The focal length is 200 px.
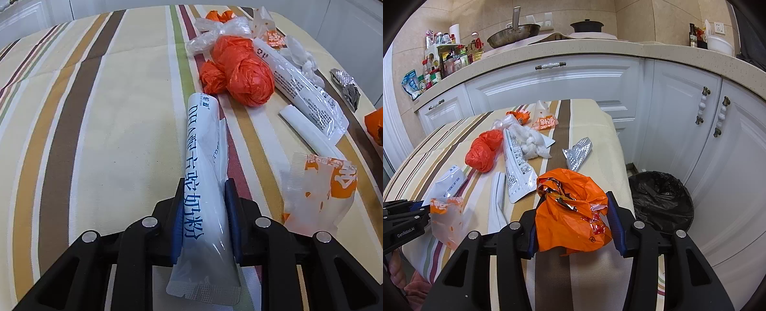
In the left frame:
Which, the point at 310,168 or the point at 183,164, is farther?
the point at 183,164

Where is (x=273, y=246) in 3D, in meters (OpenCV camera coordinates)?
(0.028, 0.033, 0.062)

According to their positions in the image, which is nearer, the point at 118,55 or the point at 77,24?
the point at 118,55

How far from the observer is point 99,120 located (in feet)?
0.536

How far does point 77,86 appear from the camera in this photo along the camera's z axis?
18.9 centimetres

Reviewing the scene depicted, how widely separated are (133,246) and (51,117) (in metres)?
0.173

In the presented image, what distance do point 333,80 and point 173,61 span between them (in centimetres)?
21.5

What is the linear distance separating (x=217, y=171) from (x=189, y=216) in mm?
32

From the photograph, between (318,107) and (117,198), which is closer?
(117,198)

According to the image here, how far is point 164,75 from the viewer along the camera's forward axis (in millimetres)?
196

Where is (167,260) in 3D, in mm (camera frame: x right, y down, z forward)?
(-9, 39, 66)

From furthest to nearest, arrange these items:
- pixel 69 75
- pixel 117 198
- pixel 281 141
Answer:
1. pixel 69 75
2. pixel 281 141
3. pixel 117 198

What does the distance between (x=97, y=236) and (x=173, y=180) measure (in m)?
0.074

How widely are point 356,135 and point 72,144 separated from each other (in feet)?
0.903

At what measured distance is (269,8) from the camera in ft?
1.611

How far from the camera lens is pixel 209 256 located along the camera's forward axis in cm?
8.1

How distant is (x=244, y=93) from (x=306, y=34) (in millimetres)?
306

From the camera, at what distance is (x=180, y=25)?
0.272m

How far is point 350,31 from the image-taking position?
39.4cm

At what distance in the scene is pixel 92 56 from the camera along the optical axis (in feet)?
0.731

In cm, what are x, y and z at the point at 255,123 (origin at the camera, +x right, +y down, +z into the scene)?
(5.5, -2.6, 16.2)

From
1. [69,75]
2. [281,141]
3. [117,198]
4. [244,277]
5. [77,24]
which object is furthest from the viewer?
[77,24]

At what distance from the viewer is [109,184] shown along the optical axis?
5.25 inches
